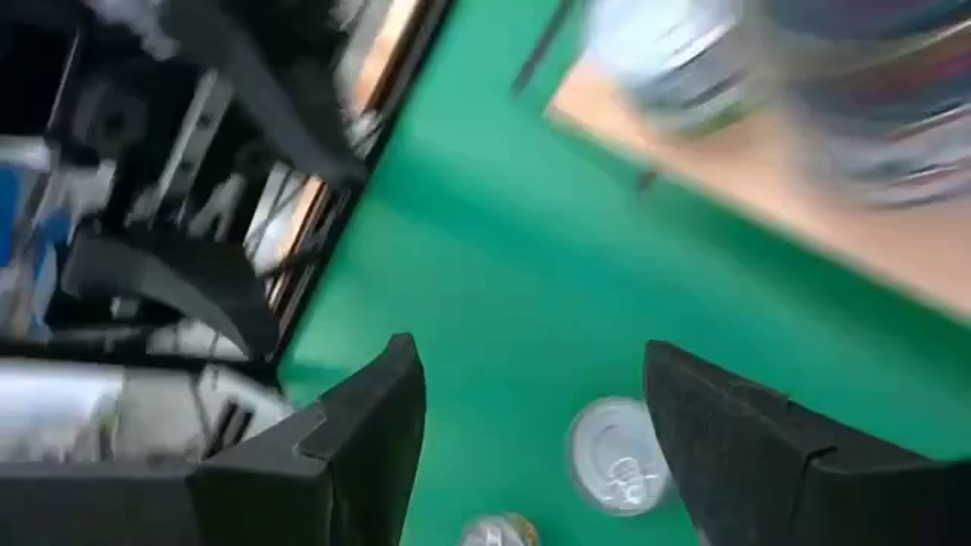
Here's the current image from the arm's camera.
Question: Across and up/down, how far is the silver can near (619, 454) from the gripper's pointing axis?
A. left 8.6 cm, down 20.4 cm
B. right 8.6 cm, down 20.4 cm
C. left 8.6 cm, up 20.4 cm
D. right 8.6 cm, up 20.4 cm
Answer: B. right 8.6 cm, down 20.4 cm

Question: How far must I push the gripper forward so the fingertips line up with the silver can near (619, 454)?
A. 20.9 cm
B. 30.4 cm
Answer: A. 20.9 cm

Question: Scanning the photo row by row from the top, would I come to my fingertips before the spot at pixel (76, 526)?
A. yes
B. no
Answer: A. yes

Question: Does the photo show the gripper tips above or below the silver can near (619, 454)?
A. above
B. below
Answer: A. above

